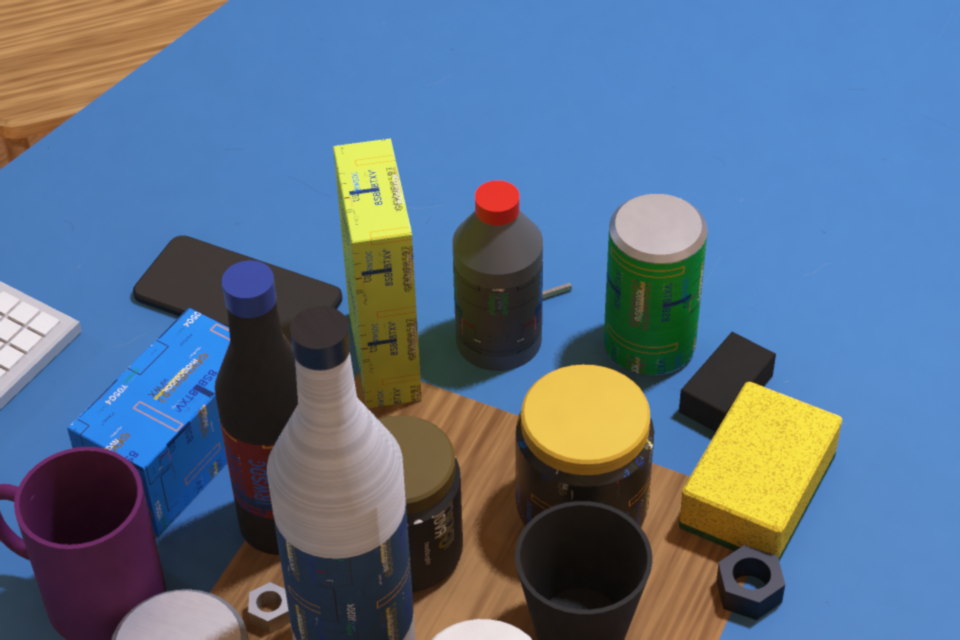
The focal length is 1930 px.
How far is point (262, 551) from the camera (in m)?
1.268
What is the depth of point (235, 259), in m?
1.438
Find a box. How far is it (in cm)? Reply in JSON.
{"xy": [379, 272], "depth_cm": 125.1}
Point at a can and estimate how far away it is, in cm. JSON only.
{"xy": [654, 283], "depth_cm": 129.1}
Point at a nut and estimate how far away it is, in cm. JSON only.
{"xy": [756, 568], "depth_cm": 124.2}
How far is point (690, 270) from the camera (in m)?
1.292
